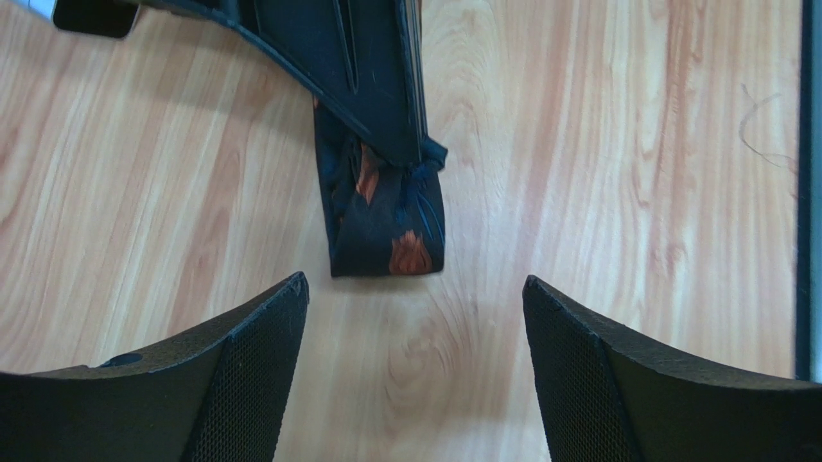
To line up with the fabric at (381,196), the gripper must shift left.
The approach depth from the fingertips to the fabric is about 0.036 m.
